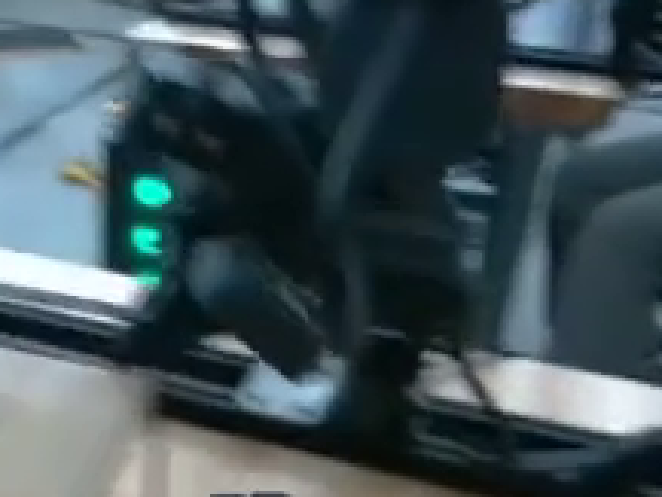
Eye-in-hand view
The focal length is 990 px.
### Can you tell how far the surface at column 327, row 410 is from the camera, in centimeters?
65.0 centimeters.

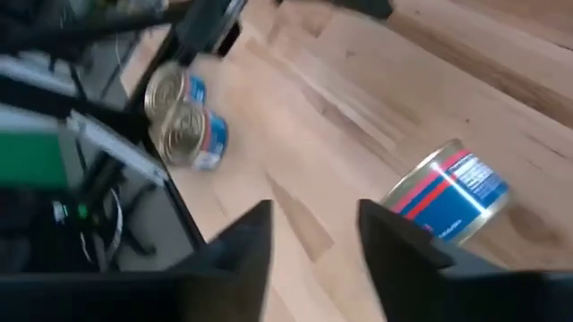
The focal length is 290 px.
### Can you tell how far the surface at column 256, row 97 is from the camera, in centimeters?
36.0 centimeters.

